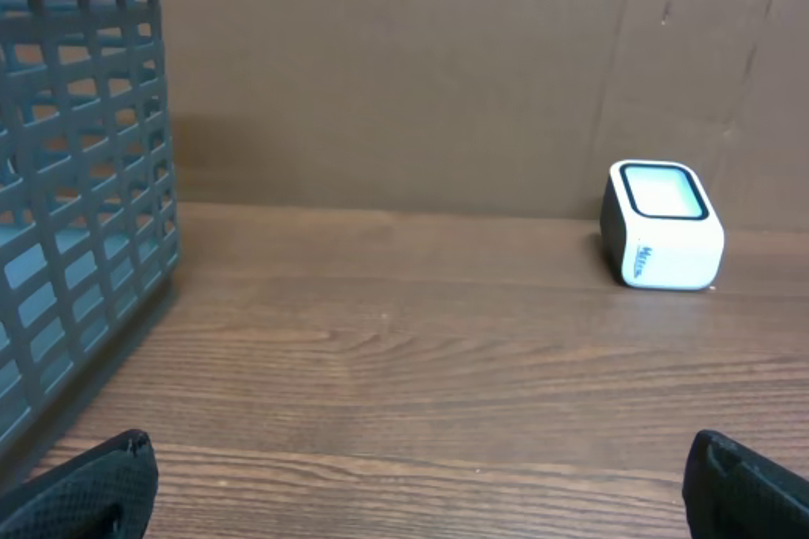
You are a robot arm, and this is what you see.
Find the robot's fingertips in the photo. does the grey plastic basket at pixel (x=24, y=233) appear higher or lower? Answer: higher
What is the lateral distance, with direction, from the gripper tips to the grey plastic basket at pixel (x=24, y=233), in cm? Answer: left 18.6 cm
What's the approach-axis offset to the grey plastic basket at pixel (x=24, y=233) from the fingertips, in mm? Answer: 151 mm
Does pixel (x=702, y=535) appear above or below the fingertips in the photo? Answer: below
